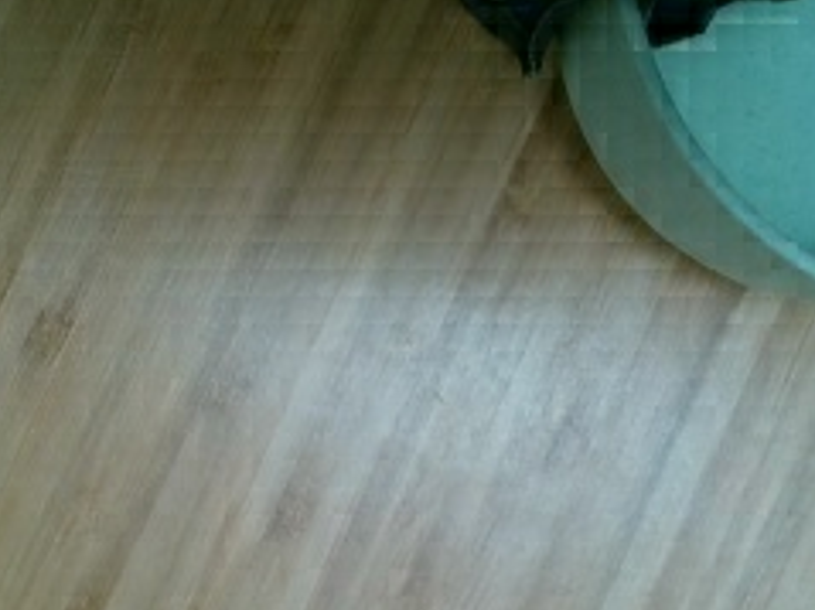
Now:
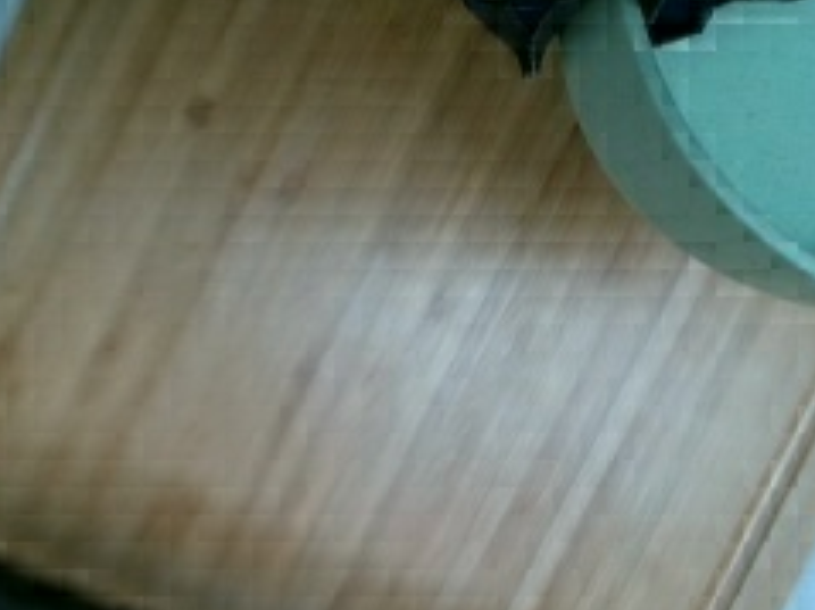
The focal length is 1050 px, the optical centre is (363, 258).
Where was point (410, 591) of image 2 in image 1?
out of view
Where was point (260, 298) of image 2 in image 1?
[3, 511]
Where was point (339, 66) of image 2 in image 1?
[118, 136]
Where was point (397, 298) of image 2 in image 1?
[223, 503]
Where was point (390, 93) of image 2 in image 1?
[201, 176]
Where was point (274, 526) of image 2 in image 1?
out of view
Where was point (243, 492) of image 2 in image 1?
out of view
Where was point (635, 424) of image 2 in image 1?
out of view
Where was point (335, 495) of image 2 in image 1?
out of view
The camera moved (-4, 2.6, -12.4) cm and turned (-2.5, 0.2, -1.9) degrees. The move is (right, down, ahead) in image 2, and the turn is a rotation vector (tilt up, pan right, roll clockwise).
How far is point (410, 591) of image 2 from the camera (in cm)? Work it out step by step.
Same point in image 1: out of view, so can't triangulate
Estimated depth: about 33.6 cm
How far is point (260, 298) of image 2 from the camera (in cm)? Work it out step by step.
Same point in image 1: (3, 511)
Lens distortion: small
With the camera's turn undone = (3, 511) rotated by (2.5, -0.2, 1.9) degrees = (-5, 451)
Shift in x = -5 - 260 = -265 px
Pixels from centre = -5 - 363 = -368 px
Depth = (focal length * move right - pixels from centre * move ahead) / shift = (1050 * (-4) - (-368) * (-12.4)) / (-265) = (-4200 - 4563.2) / (-265) = -8763.2 / (-265) = 33.1 cm
